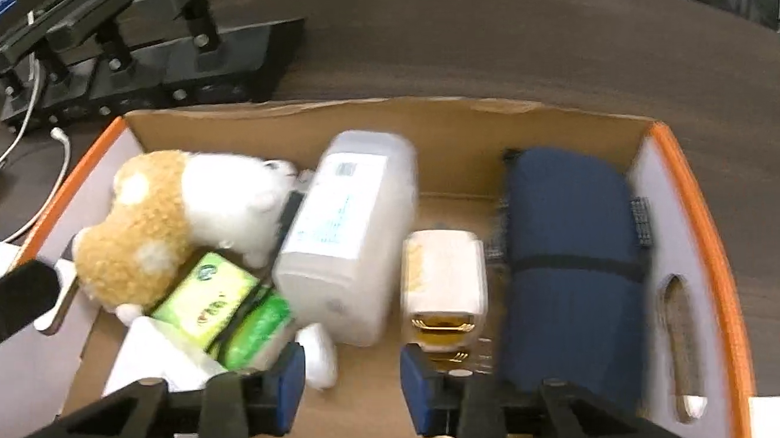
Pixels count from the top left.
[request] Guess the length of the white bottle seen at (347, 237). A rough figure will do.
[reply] 9 cm
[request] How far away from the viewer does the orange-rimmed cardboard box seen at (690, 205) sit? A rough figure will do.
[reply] 15 cm
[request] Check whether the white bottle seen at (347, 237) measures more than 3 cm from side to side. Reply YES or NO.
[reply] YES
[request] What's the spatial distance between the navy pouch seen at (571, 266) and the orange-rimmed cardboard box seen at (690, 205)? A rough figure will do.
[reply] 6 cm
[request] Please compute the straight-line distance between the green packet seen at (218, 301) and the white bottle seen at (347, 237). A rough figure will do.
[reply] 8 cm
